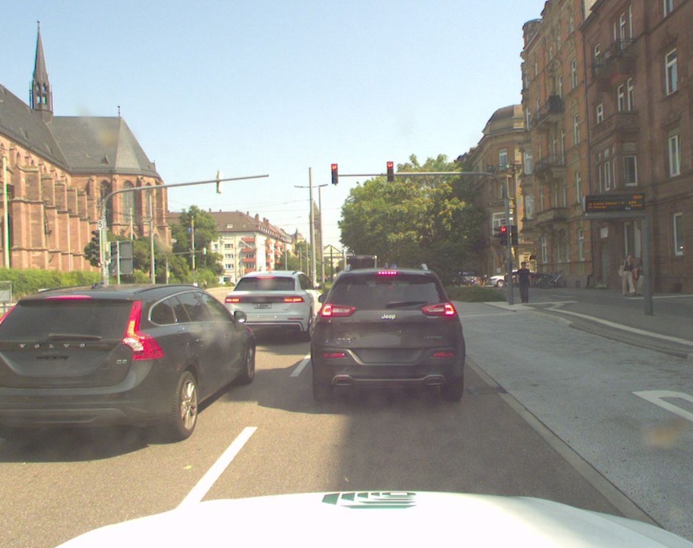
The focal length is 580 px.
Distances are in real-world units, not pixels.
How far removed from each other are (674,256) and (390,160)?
1336 cm

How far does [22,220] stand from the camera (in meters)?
69.6

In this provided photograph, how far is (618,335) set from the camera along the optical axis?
1144 cm

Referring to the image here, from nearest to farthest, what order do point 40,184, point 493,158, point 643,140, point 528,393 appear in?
point 528,393, point 643,140, point 493,158, point 40,184

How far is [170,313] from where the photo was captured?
544 centimetres

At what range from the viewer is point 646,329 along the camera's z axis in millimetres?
12225

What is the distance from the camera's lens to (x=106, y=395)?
4.94 m

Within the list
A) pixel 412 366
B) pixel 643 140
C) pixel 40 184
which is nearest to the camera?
pixel 412 366

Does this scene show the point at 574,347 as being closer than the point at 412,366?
No

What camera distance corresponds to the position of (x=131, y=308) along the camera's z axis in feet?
16.9

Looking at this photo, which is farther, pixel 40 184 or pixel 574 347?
pixel 40 184

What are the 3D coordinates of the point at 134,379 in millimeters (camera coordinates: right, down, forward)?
(-1784, 889, 4946)

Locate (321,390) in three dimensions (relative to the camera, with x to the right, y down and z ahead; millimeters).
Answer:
(-273, 1323, 6641)

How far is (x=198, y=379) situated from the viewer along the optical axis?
19.6 ft

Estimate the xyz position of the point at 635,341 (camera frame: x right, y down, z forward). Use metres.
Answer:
(5.36, 1.23, 10.52)

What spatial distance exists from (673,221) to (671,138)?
3.66 meters

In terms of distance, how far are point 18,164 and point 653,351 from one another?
8605cm

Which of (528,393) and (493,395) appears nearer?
(493,395)

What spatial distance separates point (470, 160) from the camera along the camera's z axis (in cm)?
7443

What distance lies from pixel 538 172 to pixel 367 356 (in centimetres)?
3830

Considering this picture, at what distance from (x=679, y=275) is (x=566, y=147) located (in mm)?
16199

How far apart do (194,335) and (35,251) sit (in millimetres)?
73799

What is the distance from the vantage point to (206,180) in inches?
931
